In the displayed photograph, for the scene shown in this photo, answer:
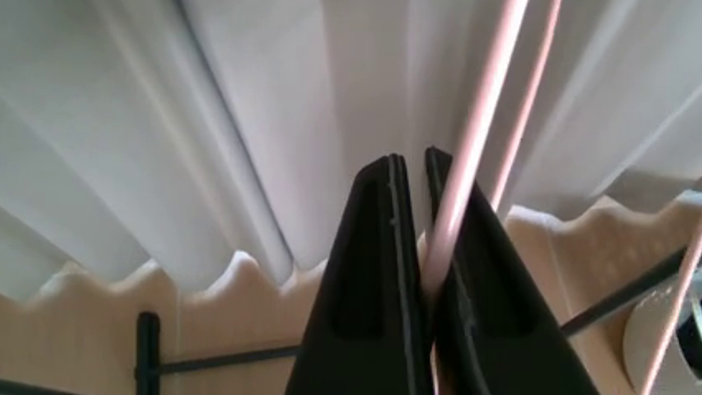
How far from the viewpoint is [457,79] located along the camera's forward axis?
67.6 cm

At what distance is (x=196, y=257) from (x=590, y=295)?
827mm

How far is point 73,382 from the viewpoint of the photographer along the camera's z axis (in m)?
1.108

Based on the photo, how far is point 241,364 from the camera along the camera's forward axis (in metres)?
1.111

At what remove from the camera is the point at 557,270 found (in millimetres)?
1154

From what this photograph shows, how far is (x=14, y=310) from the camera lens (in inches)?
46.85

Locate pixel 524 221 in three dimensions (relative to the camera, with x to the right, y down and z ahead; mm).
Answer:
(402, 55, 1219)

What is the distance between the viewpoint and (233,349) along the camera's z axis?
1123mm

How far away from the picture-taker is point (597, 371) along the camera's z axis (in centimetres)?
106.9

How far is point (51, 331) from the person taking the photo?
1.164 metres

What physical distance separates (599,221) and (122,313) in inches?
42.74

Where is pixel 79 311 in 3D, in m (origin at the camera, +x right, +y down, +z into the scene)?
(-0.589, 0.250, 1.182)

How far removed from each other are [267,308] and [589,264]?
0.712m

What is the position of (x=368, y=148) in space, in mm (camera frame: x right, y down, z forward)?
(27, -74, 813)

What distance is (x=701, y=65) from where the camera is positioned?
649 mm

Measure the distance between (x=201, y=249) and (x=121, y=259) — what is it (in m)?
0.181
